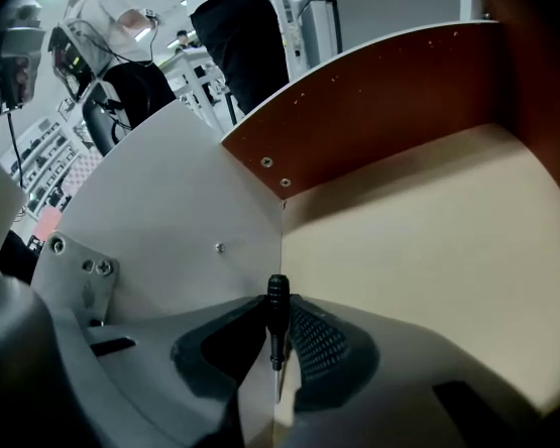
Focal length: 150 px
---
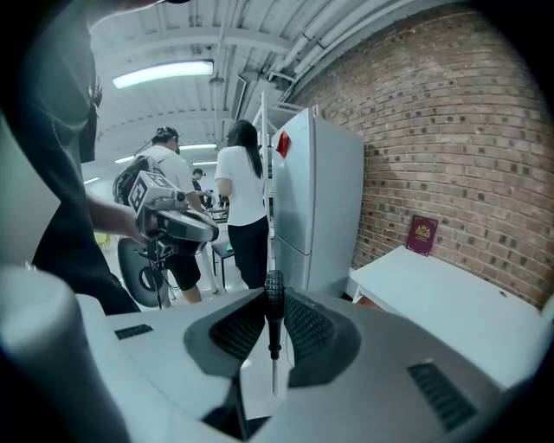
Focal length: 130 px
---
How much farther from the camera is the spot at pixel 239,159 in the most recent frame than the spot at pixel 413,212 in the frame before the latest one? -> 638 millimetres
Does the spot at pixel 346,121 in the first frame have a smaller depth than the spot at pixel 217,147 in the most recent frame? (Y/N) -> Y
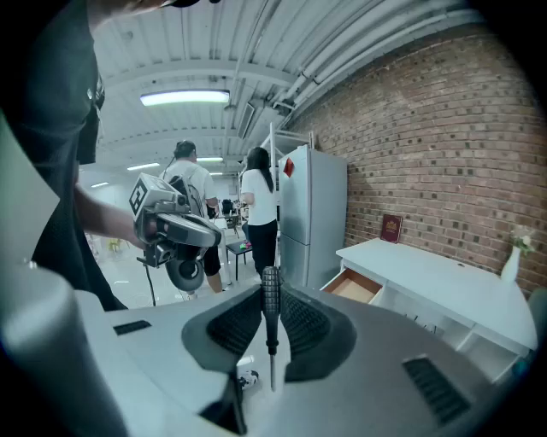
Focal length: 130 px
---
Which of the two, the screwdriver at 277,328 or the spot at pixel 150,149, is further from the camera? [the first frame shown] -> the screwdriver at 277,328
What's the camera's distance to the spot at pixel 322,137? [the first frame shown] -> 116 millimetres
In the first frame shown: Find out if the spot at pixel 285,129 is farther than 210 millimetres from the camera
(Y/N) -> N
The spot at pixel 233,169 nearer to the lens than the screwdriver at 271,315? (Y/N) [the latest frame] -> N
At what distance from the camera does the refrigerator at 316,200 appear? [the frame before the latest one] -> 708 millimetres
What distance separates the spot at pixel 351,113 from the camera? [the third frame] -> 991 millimetres
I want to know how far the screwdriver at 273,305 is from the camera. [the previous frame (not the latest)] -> 101 millimetres
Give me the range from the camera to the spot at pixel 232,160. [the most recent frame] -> 4037 millimetres
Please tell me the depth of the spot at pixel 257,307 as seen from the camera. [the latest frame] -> 99 millimetres
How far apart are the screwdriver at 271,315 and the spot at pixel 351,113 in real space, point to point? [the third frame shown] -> 1679 millimetres
